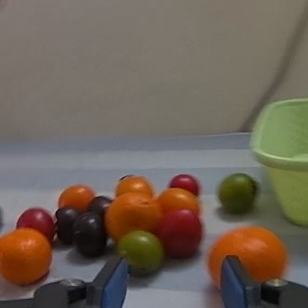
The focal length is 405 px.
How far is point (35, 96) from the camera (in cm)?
56.8
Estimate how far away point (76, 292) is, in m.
0.096
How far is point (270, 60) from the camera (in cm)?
47.3
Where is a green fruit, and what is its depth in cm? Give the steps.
Pixel: (142, 250)
Opposite edges: (129, 232), (154, 272)
Apparent size = sqrt((154 - 129)^2 + (272 - 232)^2) = 47 px
Actual size: about 2.7 cm
Depth = focal length * actual size / apparent size = 405 * 2.7 / 47 = 23.3 cm
